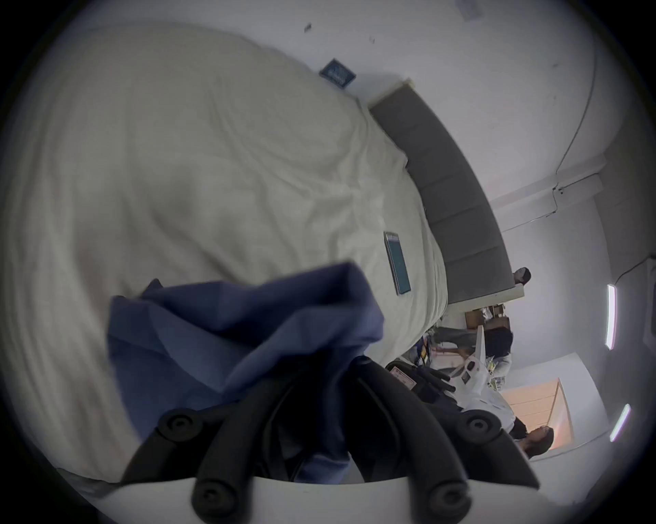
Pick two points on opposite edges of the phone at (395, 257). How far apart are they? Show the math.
Real span ≈ 16.6 cm
Endpoints: (389, 232), (404, 293)
Span in the image = √((404 − 389)² + (293 − 232)²) = 63 px
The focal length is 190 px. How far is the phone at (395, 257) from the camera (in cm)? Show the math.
Distance from the camera = focal length × real span ÷ span in the image = 190 × 16.6 ÷ 63 = 50.1 cm
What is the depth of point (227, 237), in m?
0.209
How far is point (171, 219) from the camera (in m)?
0.163
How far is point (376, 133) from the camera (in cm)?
68.2
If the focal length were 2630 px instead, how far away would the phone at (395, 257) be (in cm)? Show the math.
Distance from the camera = focal length × real span ÷ span in the image = 2630 × 16.6 ÷ 63 = 693.0 cm
